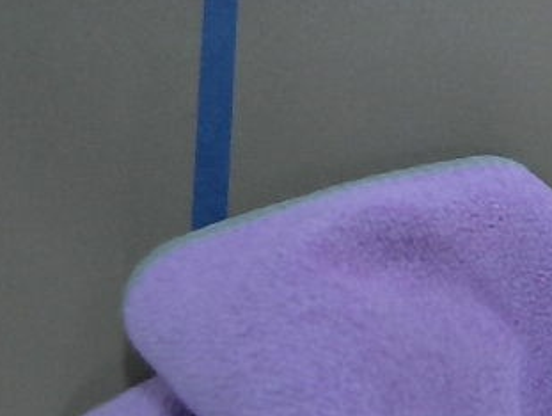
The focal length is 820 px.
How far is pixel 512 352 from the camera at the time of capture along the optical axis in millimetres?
206

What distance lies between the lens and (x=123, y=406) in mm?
222

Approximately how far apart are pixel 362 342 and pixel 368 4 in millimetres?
102

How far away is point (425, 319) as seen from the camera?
0.200 metres

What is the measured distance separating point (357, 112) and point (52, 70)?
0.291ft

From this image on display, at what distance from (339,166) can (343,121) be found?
1.3 cm

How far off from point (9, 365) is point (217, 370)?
0.072 meters

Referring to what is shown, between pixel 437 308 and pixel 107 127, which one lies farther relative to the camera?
pixel 107 127

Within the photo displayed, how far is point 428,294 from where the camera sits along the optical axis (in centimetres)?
20.4

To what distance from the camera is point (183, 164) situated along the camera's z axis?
238 millimetres

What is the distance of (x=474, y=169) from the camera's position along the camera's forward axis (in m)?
0.211

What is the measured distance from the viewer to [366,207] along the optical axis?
20.3cm

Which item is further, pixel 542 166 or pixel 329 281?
pixel 542 166

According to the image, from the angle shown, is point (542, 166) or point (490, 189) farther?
point (542, 166)

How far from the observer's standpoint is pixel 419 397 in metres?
0.193

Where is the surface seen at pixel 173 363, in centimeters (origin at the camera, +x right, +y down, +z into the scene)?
(-2.4, 3.6, 20.1)

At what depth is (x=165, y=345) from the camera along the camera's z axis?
0.202m

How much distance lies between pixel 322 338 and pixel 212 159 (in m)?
0.069

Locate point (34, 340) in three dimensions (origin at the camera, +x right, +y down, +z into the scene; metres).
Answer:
(-0.065, 0.036, 0.236)

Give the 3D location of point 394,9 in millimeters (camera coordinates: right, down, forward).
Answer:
(35, -59, 238)
